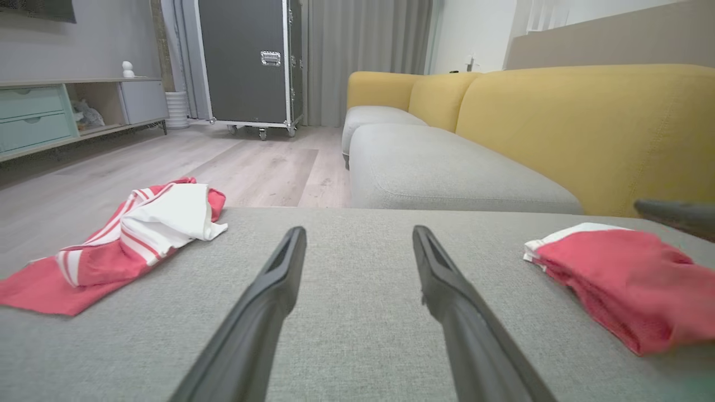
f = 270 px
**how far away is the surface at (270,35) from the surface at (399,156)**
Approximately 2.04m

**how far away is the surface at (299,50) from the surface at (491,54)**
Approximately 1.97m

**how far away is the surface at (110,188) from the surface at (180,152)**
Approximately 0.77m

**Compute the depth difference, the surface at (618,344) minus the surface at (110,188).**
Approximately -1.15m

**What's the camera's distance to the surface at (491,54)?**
Approximately 1.85m

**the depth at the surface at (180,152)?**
Approximately 2.06m

